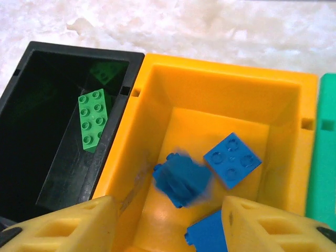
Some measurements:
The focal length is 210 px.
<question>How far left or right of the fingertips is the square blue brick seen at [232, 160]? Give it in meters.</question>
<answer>right by 0.048 m</answer>
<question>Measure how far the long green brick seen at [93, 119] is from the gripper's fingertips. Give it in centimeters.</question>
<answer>15.5 cm</answer>
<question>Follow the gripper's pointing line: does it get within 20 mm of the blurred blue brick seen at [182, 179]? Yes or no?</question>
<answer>no</answer>
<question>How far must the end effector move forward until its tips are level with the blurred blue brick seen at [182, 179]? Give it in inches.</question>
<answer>2.4 in</answer>
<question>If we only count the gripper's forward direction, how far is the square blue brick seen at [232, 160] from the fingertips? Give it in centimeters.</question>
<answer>6.2 cm</answer>
